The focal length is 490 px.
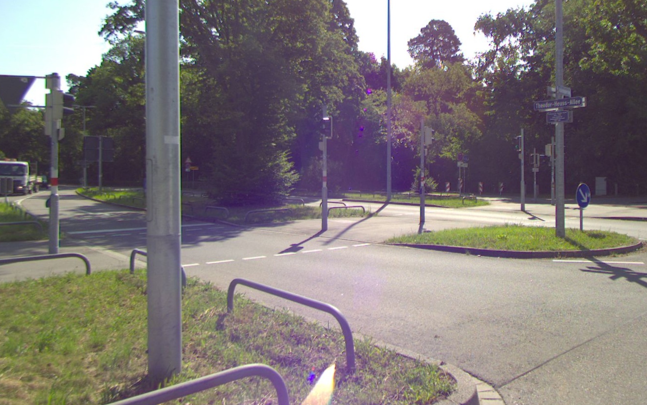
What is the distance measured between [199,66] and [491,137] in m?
28.0

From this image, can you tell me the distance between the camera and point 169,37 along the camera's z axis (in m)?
3.28

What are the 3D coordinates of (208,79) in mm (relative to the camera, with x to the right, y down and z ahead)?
(-5448, -5598, 23049)

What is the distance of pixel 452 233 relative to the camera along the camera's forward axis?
11.8 m

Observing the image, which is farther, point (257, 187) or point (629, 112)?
point (629, 112)

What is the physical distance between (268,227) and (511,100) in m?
33.4

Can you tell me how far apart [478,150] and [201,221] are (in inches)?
1341

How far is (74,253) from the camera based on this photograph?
10026 mm

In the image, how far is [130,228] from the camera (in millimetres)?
15308

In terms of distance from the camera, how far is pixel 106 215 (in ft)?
64.4

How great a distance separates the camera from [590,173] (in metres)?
36.3

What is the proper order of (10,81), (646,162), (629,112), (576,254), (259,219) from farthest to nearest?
(646,162) → (629,112) → (259,219) → (10,81) → (576,254)

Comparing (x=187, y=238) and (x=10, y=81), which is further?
(x=187, y=238)

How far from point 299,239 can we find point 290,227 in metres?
2.80

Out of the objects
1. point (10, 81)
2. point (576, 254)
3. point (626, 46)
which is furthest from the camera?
point (626, 46)

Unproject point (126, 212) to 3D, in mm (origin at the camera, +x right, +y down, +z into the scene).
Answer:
(-8454, 377, 21582)

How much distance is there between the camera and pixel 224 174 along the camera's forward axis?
21594mm

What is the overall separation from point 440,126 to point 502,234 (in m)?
29.7

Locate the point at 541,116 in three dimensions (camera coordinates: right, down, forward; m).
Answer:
(22.12, -8.37, 47.96)

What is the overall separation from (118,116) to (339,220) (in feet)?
216

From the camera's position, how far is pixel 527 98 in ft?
138

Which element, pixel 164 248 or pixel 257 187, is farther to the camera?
pixel 257 187

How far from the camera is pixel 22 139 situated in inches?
2822
